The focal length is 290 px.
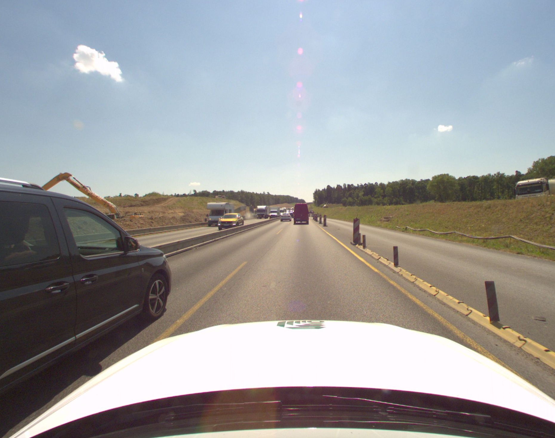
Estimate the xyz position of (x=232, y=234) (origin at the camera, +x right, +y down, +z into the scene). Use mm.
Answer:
(-3079, 1054, 20465)

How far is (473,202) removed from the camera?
23.9 m

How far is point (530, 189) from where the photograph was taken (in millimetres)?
30454

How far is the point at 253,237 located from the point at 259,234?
231 centimetres

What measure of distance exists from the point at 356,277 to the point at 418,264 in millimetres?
2569

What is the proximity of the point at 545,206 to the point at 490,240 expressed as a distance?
487 centimetres

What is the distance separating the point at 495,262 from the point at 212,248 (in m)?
10.6

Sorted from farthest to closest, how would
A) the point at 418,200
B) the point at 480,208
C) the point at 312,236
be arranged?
the point at 418,200 > the point at 480,208 > the point at 312,236

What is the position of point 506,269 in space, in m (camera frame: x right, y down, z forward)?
(5.90, 1.28, 7.15)

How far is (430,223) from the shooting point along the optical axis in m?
25.1

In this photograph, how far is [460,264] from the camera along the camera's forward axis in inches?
311

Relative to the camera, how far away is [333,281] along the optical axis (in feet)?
20.6

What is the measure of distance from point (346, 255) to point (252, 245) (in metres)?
5.22

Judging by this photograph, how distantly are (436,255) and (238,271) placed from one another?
21.9 ft

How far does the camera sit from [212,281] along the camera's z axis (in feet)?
21.6

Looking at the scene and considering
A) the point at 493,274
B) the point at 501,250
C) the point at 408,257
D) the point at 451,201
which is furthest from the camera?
the point at 451,201

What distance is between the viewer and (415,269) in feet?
23.9

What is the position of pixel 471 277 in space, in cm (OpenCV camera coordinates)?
(444, 131, 637)

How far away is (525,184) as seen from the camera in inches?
1158

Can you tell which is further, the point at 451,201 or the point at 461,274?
the point at 451,201

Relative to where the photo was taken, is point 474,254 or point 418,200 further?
point 418,200

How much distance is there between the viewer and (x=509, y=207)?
17.8m

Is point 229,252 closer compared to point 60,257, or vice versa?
point 60,257
